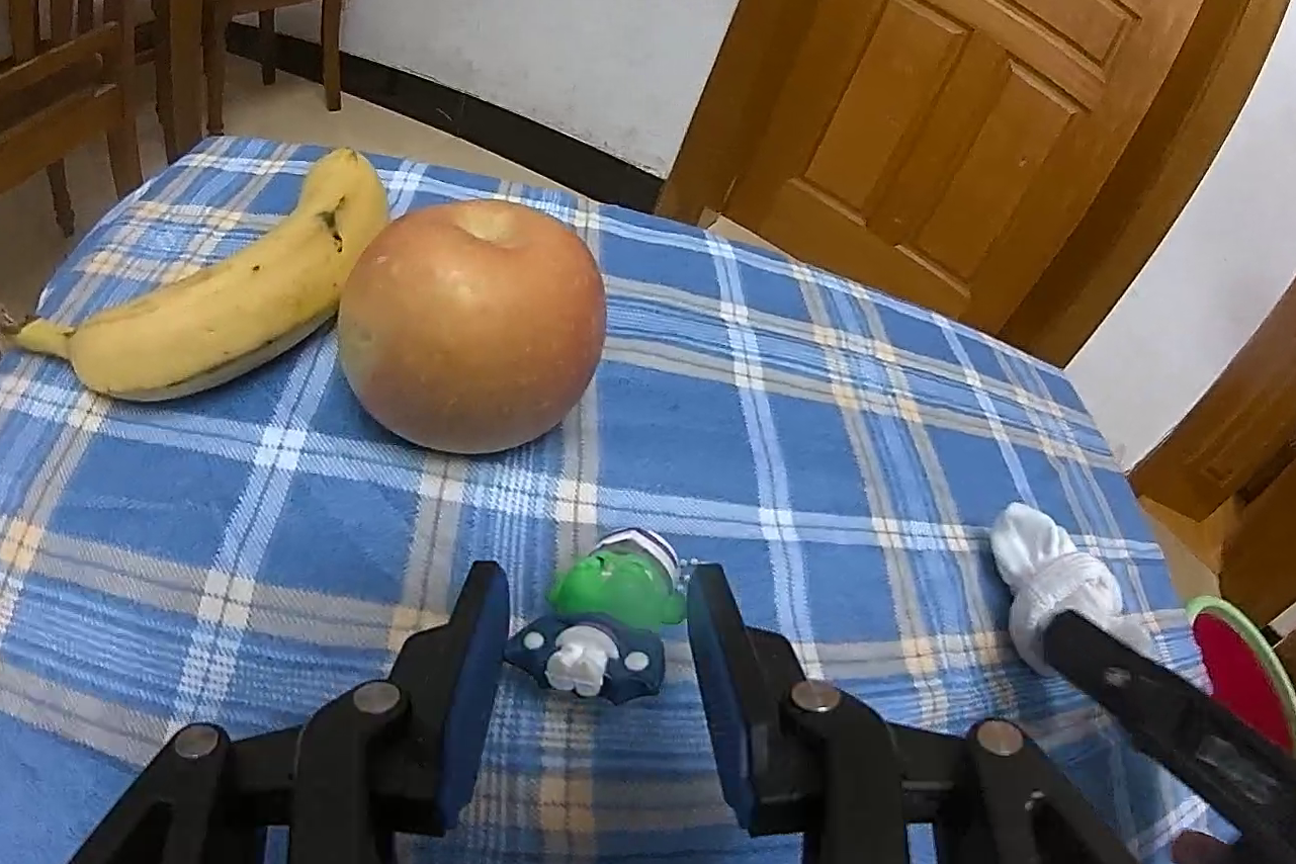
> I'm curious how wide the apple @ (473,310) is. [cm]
6.7 centimeters
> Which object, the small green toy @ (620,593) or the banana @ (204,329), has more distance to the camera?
the banana
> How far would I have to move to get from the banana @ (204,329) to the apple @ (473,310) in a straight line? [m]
0.079 meters
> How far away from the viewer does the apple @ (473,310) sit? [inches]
5.3 inches
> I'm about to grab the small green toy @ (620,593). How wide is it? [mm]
26 millimeters
